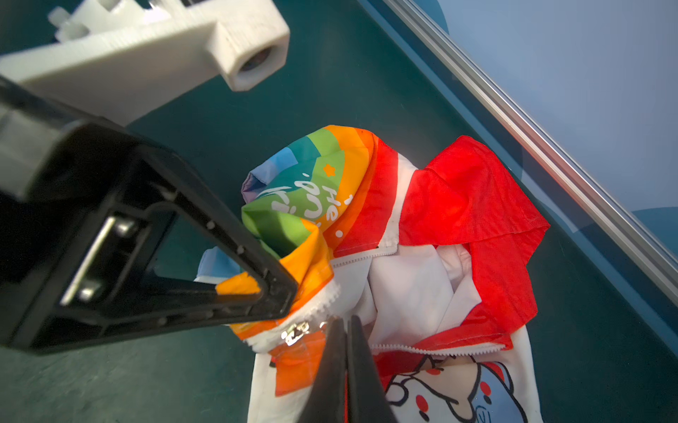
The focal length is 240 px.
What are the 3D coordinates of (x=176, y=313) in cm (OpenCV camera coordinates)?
(-6.0, 4.0, 8.7)

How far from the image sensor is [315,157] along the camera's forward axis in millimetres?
269

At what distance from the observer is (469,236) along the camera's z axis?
30.2 centimetres

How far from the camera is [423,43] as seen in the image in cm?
52.3

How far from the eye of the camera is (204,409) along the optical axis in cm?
19.5

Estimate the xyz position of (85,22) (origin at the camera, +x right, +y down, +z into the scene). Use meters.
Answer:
(-0.086, -0.054, 0.079)

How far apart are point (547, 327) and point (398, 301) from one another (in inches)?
9.29

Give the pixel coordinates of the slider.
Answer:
(296, 332)

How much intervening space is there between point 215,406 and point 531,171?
1.846 ft

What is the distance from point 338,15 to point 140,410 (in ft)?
2.297

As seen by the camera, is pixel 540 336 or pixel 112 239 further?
pixel 540 336

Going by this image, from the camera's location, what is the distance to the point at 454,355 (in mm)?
230

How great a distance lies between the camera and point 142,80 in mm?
89

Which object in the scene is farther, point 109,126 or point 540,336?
point 540,336

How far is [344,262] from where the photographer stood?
253 mm

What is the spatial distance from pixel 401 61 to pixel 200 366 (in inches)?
23.94

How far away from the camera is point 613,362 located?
1.053ft

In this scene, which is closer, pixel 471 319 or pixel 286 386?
pixel 286 386
